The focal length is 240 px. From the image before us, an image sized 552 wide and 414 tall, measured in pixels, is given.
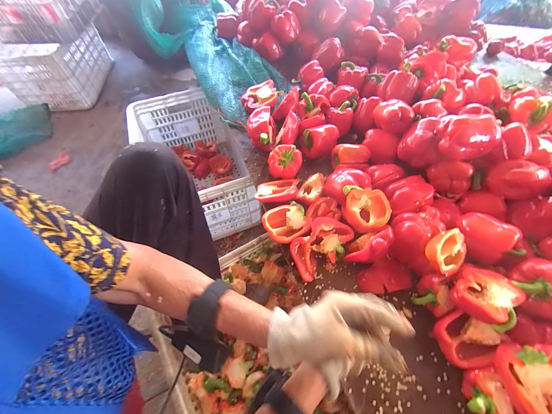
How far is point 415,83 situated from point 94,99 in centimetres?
155.6

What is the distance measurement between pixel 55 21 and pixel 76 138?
1.607ft

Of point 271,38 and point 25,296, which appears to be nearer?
point 25,296

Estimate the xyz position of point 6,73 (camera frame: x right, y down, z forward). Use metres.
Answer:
(-1.219, -0.603, 1.090)

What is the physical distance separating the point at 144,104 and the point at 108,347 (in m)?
0.913

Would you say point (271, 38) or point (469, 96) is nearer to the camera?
point (469, 96)

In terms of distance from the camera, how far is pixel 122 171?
1.150 feet

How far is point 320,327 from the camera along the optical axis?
249mm

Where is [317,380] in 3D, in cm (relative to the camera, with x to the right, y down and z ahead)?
(5.1, 21.2, 29.5)

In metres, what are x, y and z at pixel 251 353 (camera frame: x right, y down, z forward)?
(-0.055, 0.327, 0.541)

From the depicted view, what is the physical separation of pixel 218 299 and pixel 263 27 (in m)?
0.920

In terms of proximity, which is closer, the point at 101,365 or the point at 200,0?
the point at 101,365

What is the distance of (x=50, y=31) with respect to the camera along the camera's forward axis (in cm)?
105.3

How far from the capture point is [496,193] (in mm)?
499

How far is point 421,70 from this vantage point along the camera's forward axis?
65.6 centimetres

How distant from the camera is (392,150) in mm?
587

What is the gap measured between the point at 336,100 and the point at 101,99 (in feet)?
4.478

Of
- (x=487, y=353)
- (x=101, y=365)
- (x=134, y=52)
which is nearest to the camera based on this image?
(x=101, y=365)

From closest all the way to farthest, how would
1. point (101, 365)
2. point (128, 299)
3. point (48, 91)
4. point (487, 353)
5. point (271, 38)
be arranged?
point (101, 365)
point (128, 299)
point (487, 353)
point (271, 38)
point (48, 91)

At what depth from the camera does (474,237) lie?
428 mm

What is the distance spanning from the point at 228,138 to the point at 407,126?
794mm

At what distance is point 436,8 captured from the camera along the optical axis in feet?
2.971

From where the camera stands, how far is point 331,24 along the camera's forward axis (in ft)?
2.711
